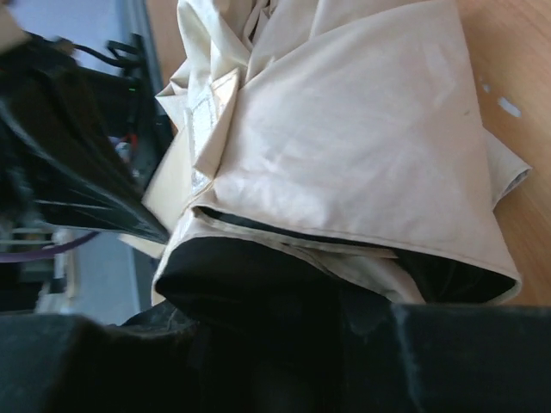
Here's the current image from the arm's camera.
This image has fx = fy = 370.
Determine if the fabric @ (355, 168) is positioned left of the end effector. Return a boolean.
False
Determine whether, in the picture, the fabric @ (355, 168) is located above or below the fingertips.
Above
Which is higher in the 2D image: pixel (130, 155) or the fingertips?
Pixel (130, 155)
